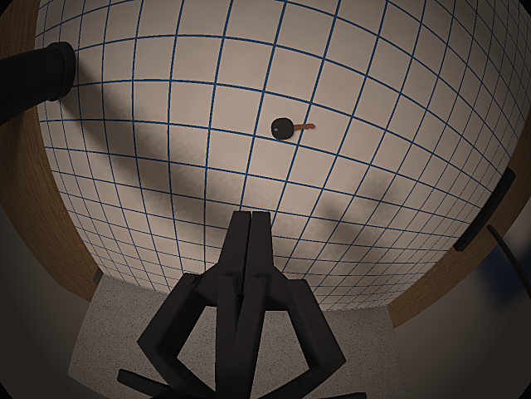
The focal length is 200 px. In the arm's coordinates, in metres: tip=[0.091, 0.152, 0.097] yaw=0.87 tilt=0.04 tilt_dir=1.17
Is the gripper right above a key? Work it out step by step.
Key: pixel (287, 128)
Spot straight below the gripper: (258, 135)
Error right in the image ~ 0.032 m
Error up in the image ~ 0.009 m
Image right, in the arm's axes = (cos(yaw), sin(yaw)) = (cos(0.87), sin(0.87)) = (0.645, 0.764)
Image up, in the arm's axes = (-sin(yaw), cos(yaw)) = (-0.764, 0.645)
Move = error right * image right + error up * image up = 0.032 * (0.645, 0.764) + 0.009 * (-0.764, 0.645) = (0.014, 0.030) m
Goal = tip + move = (0.091, 0.152) + (0.014, 0.030) = (0.105, 0.182) m
Length of the move = sqrt(0.014**2 + 0.030**2) = 0.033 m
Lined up (within 0.02 m)? 0.033 >= 0.02, so no
